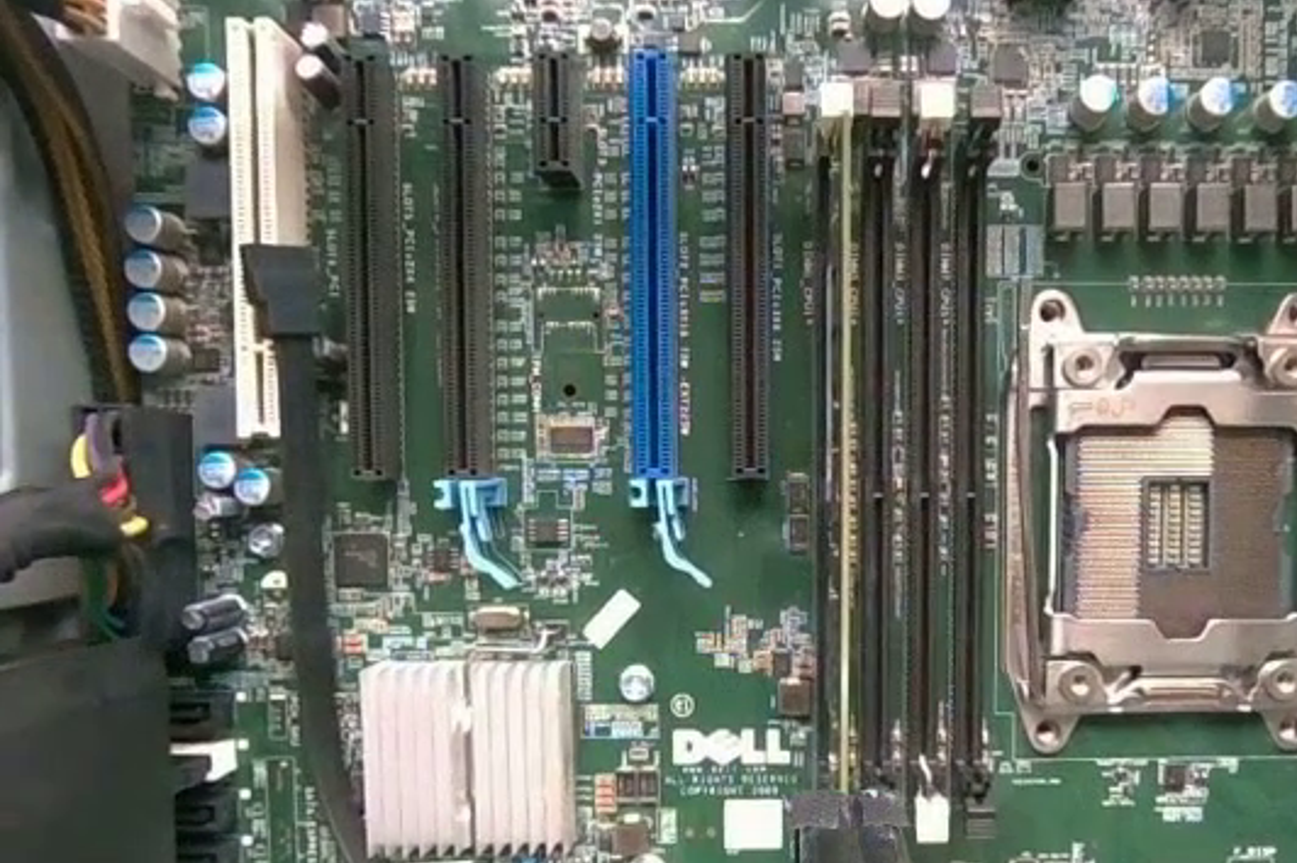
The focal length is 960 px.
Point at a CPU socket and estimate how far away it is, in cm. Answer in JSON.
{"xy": [1173, 461], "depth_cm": 21.3}
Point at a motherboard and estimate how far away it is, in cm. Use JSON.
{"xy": [961, 552], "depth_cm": 21.3}
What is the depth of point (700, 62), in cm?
21.0
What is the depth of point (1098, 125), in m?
0.210
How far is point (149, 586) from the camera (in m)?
0.195
